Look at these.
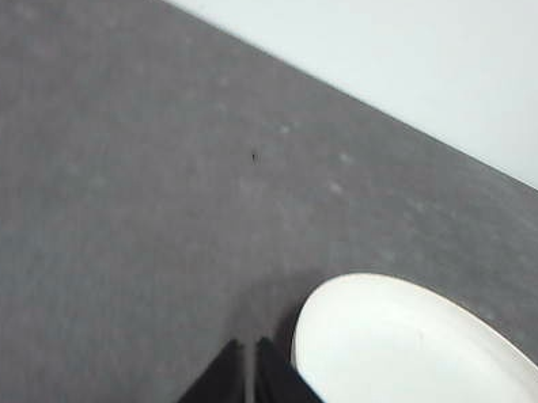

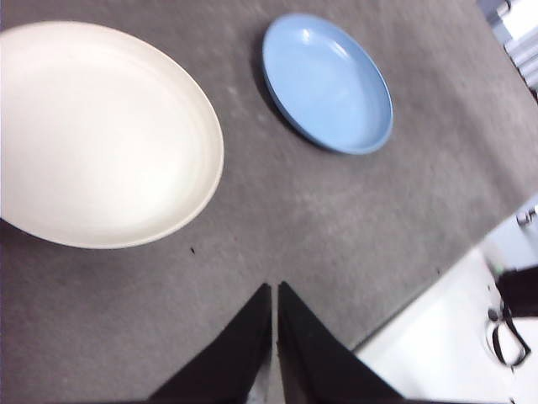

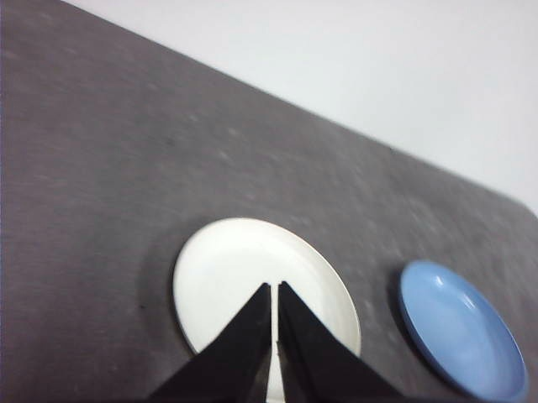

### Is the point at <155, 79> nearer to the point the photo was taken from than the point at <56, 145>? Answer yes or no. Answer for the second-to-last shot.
no

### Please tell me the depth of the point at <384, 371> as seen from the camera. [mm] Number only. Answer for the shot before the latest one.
386

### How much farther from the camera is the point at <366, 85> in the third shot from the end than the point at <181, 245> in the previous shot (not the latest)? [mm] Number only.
431

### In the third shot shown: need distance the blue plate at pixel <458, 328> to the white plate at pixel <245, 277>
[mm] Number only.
322

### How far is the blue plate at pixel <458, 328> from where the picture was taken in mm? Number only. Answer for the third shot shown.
526

